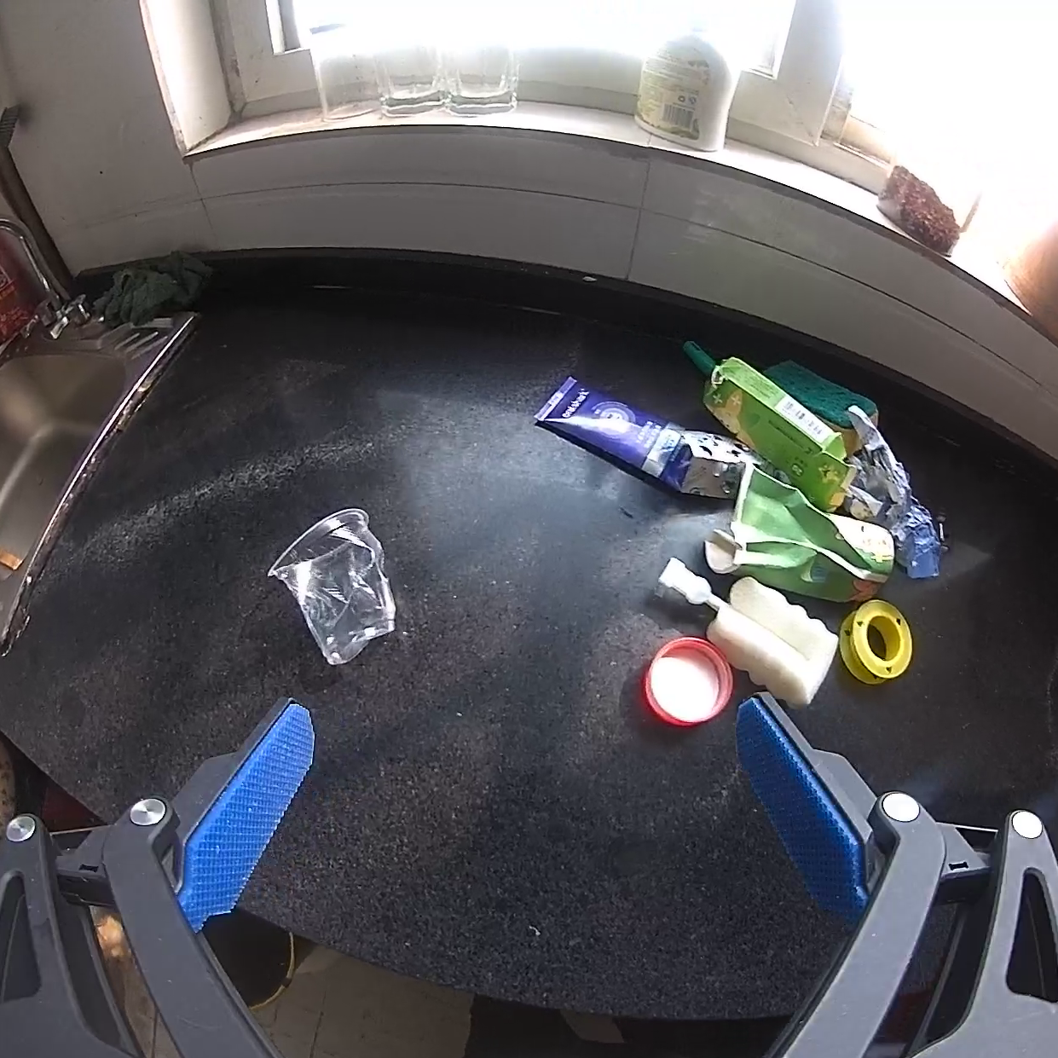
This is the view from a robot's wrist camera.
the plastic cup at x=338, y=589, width Approximately 65 millimeters.
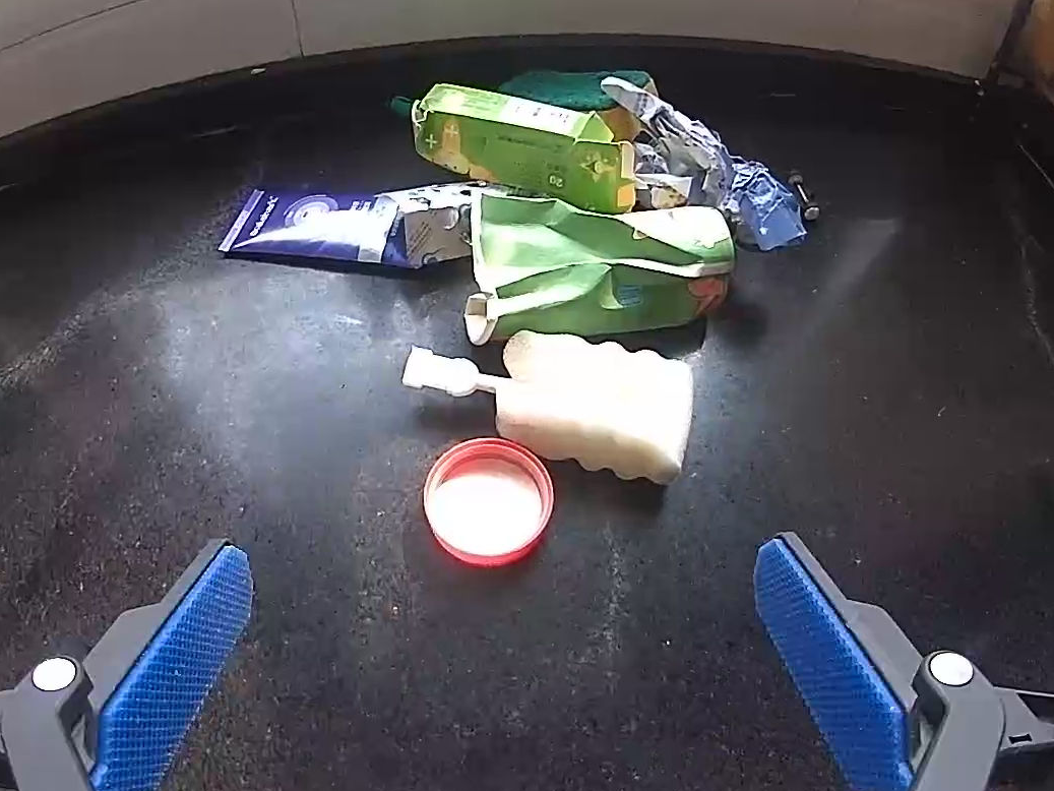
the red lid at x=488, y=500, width Approximately 53 millimeters.
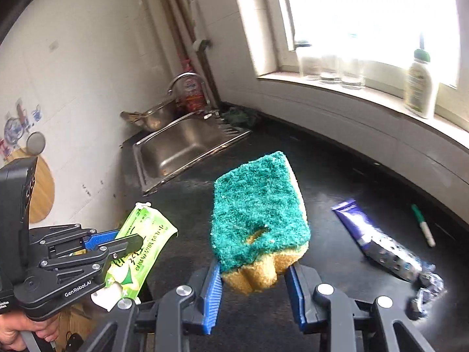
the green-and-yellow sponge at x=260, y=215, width Approximately 56 millimeters.
